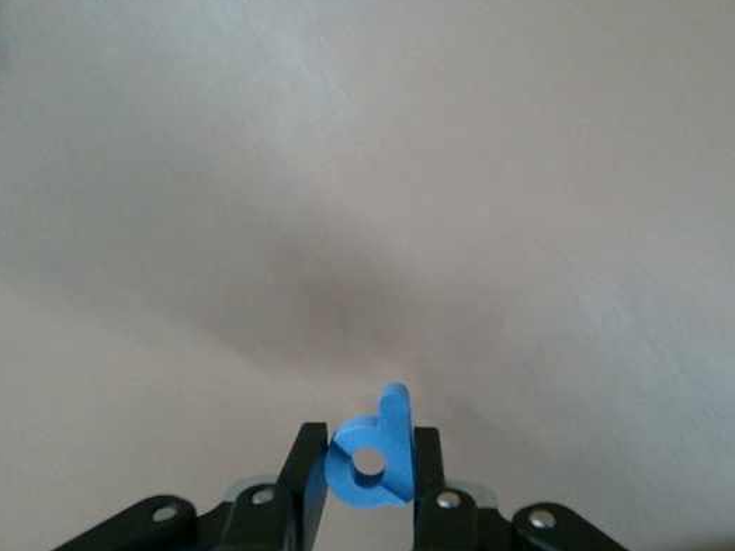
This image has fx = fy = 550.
What is the direct line distance between the surface at (6, 312) and the surface at (52, 371)?
0.028 metres
Distance of the surface at (465, 248) from the lens?
0.197 metres
Camera distance of the surface at (52, 371)?
0.217 metres
Can you tell if the surface at (6, 312) is more than 0.44 metres away from the camera?
nope
